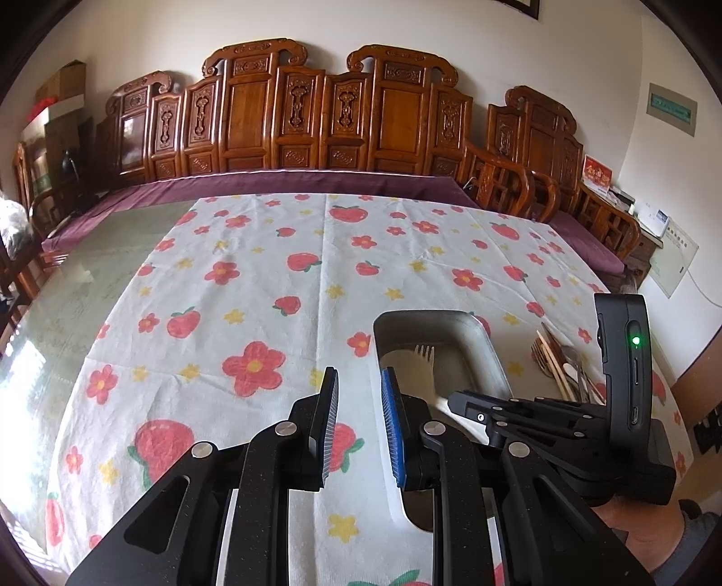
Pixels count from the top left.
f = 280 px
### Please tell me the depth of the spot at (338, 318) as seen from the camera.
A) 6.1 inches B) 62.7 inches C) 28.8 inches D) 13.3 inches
D) 13.3 inches

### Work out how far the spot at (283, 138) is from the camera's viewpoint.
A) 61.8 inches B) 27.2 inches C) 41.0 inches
C) 41.0 inches

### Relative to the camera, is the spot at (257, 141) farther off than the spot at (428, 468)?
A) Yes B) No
A) Yes

